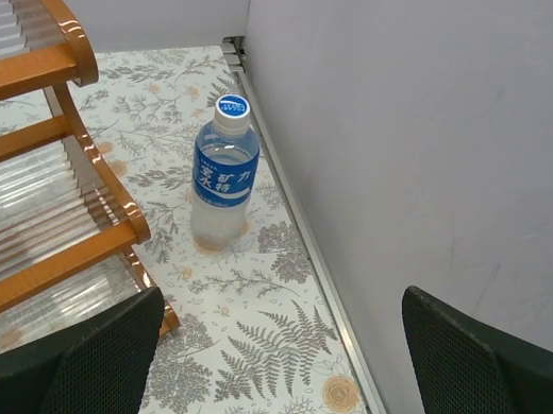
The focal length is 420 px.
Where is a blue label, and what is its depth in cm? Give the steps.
Location: (222, 184)
Endpoints: (192, 173), (253, 183)
Size in pixels = √((253 - 192)² + (183 - 173)²) = 62 px
Real size ≈ 6.0 cm
Depth = focal length · real size / size in pixels = 420 · 6.0 / 62 = 40.6 cm
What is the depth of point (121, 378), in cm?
11.2
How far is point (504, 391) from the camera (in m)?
0.08
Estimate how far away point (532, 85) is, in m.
0.26
